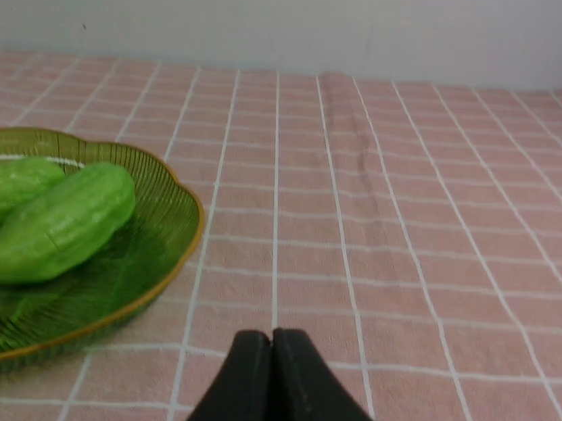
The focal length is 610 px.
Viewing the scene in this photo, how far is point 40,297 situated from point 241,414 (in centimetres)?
28.6

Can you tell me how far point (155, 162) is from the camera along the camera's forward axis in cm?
40.9

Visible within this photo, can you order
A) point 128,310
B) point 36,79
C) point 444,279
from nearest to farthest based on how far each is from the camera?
1. point 128,310
2. point 444,279
3. point 36,79

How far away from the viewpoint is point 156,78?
0.66 m

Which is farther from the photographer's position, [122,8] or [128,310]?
[122,8]

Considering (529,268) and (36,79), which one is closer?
(529,268)

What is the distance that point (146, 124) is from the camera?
1.818 ft

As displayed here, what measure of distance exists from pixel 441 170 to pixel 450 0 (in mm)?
247

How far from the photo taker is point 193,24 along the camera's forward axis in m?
0.69

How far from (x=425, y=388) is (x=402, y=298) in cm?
7.0

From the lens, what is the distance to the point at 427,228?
1.460 feet

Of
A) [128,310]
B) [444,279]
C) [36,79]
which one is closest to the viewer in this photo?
[128,310]

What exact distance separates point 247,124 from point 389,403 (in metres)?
0.33

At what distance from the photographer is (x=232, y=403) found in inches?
3.41

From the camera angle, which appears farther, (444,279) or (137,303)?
(444,279)

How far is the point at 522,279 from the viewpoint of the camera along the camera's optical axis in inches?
15.68

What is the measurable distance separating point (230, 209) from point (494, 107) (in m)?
0.35

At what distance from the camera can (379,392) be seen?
30.7 cm

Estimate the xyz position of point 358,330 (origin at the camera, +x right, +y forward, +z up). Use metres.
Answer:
(0.043, 0.345, -0.067)

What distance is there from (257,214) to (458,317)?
15.4cm

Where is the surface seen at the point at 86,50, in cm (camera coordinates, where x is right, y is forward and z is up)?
(-22.6, 70.8, 18.7)

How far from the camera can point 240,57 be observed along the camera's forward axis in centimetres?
71.0

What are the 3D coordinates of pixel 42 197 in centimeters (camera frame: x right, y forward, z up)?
(-13.7, 34.8, 0.7)
